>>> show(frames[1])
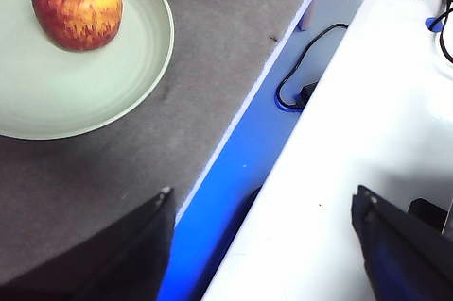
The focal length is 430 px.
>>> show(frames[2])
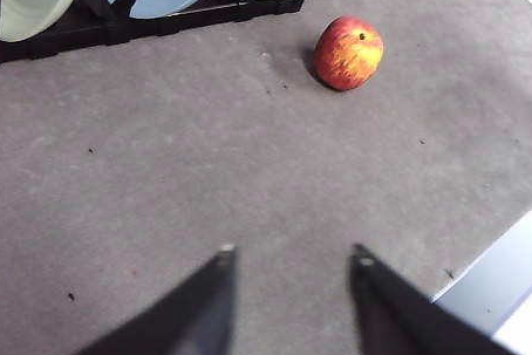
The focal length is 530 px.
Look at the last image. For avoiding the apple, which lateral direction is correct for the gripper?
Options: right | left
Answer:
left
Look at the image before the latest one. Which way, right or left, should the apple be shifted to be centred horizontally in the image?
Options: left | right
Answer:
right
